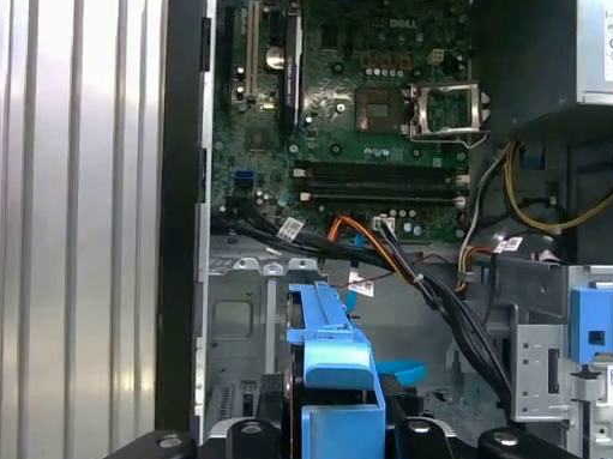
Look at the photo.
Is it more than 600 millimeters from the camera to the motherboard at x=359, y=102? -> No
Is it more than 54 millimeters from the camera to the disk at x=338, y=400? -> Yes
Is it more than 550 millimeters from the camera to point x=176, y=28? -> No
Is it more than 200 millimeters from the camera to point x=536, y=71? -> Yes
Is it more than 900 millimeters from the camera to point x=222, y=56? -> No
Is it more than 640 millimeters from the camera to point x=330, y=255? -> No
